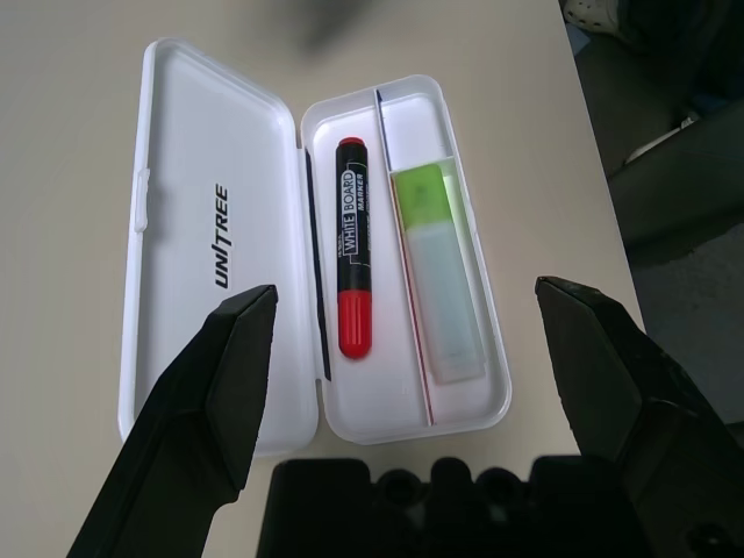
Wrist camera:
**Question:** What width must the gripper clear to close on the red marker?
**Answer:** 0.7 inches

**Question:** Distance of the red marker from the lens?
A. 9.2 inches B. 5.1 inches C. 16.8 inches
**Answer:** A

